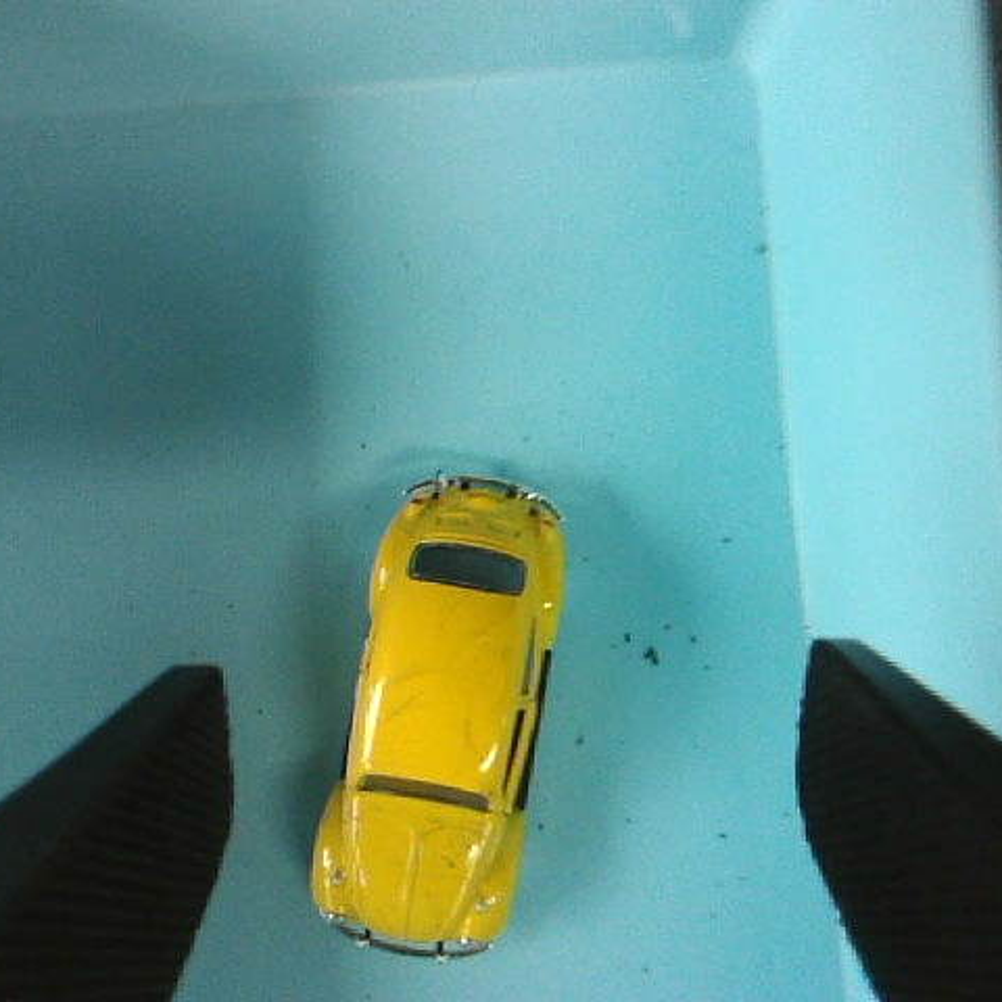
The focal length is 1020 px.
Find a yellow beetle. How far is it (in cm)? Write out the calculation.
Position in the image: (441, 723)
Endpoints: (356, 696), (538, 734)
Apparent span = sqrt((538 - 356)^2 + (734 - 696)^2) = 186 px
Real span: about 4.1 cm
Distance = focal length * real span / apparent span = 1020 * 4.1 / 186 = 22.5 cm
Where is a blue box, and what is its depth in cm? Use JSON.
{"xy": [122, 314], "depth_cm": 27.3}
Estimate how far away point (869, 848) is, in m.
0.094
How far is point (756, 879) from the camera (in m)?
0.254
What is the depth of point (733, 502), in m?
0.266
